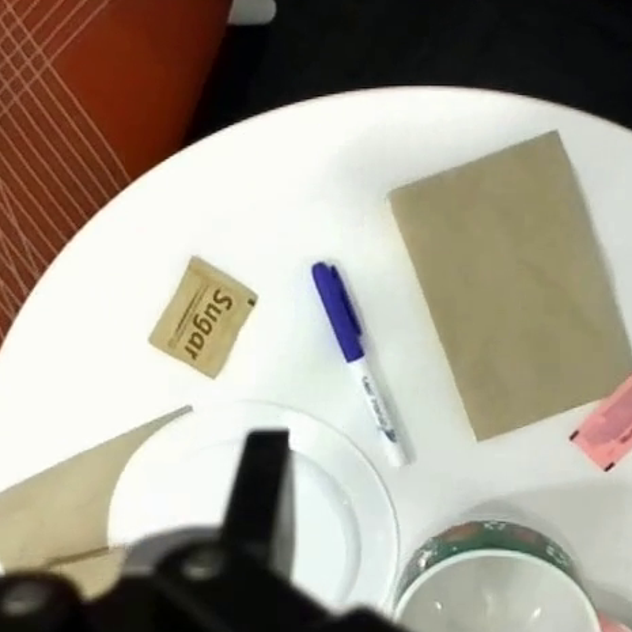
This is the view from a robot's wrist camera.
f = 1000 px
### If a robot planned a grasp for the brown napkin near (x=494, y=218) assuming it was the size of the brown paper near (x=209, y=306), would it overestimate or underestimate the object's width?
Underestimate

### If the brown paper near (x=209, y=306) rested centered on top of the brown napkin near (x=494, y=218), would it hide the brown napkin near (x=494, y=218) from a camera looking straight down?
No

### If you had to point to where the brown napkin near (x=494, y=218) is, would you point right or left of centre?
Right

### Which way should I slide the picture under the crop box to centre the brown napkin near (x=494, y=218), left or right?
Left

